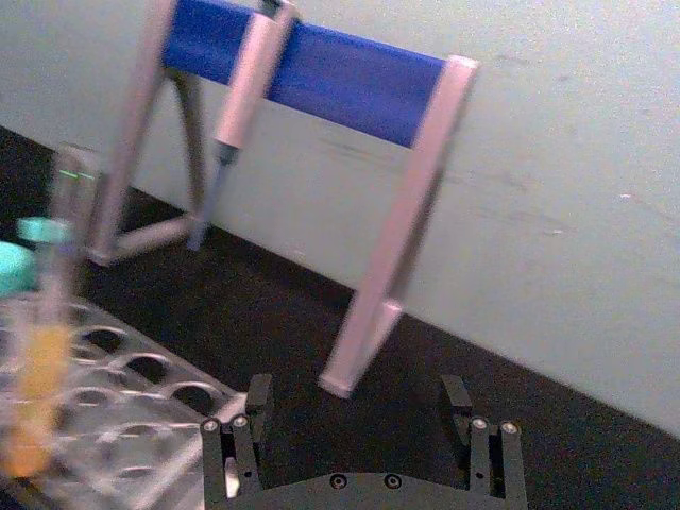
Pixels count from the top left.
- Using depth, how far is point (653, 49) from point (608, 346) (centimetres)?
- Just about 27.4 cm.
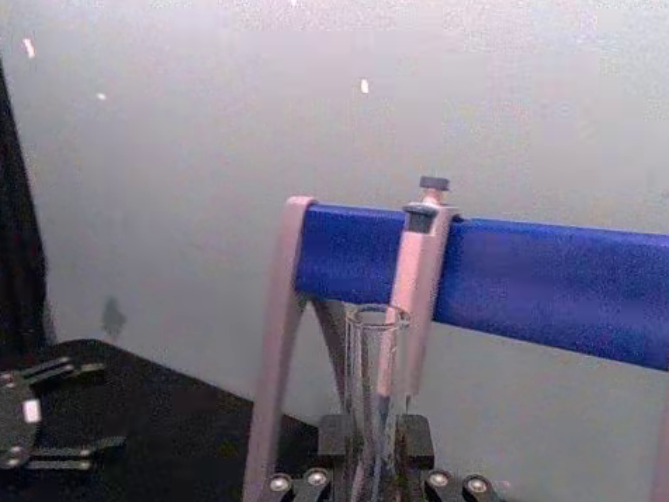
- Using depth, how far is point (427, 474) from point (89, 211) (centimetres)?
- Just about 80.7 cm.
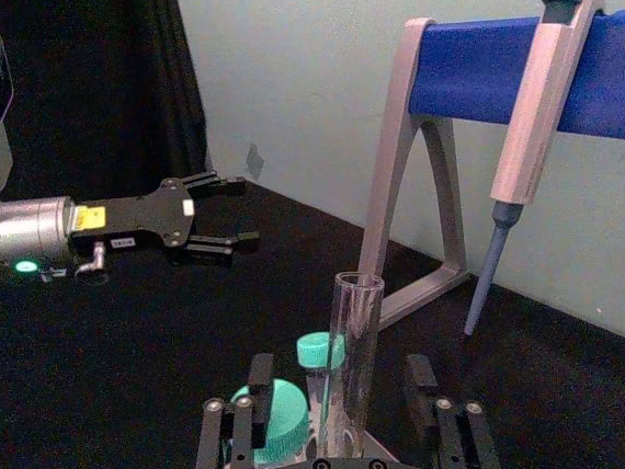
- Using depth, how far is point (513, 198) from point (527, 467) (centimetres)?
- Just about 17.7 cm.
